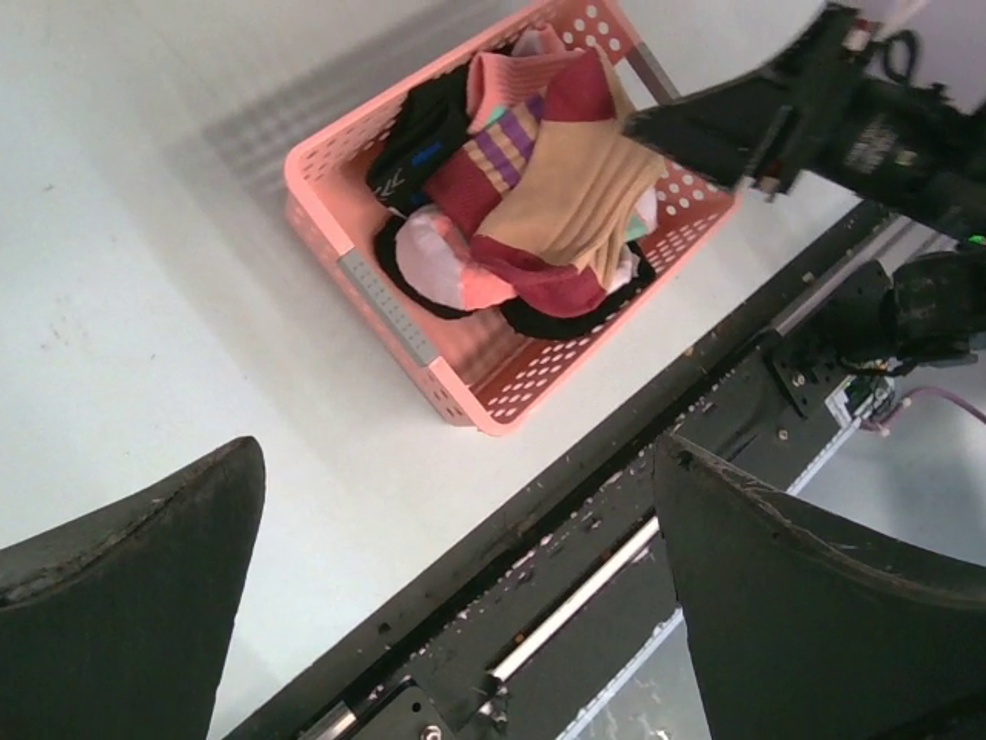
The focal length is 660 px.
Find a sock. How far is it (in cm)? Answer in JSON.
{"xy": [425, 134], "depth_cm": 42.9}
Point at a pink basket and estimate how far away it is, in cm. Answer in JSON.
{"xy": [486, 370], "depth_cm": 49.1}
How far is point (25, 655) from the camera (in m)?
0.069
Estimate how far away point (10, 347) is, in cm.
37.9
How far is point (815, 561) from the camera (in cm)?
8.1
